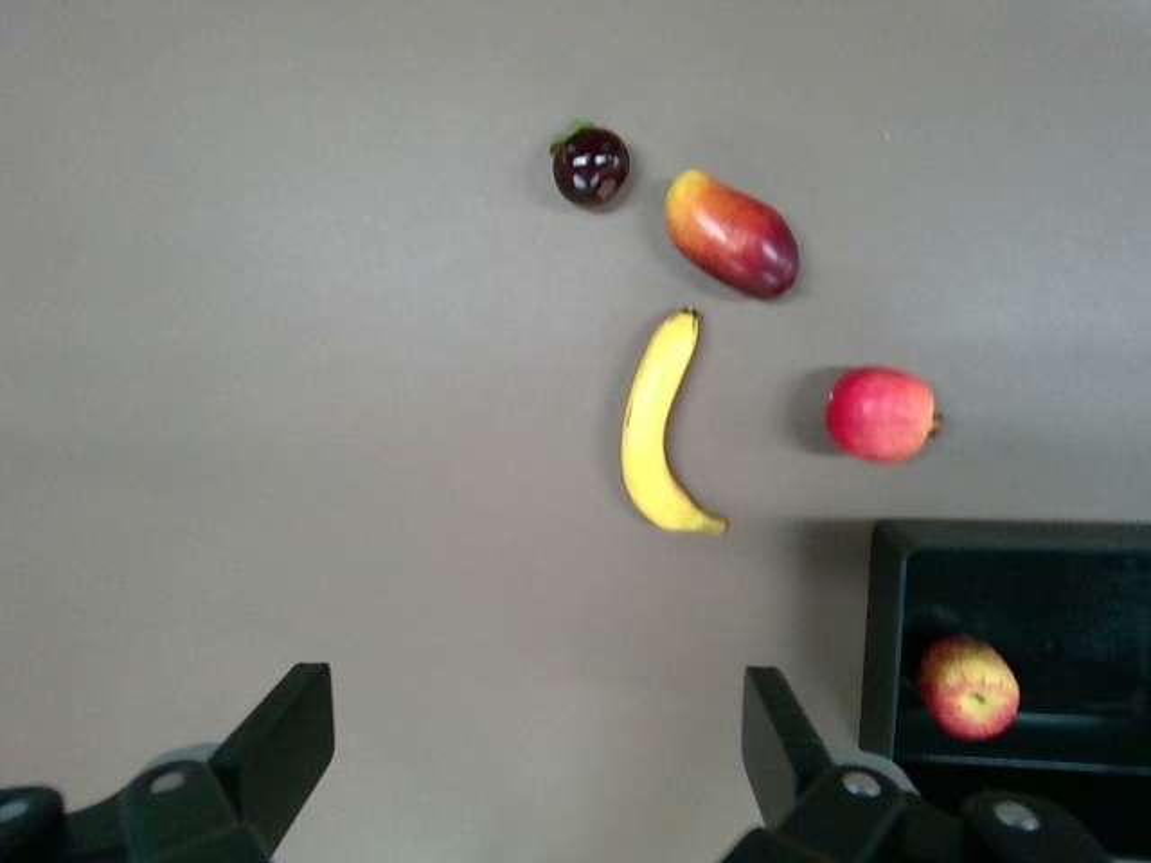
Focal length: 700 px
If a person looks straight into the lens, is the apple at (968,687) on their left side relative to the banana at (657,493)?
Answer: yes
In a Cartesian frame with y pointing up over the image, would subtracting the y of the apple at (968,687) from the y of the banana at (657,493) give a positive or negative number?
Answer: positive
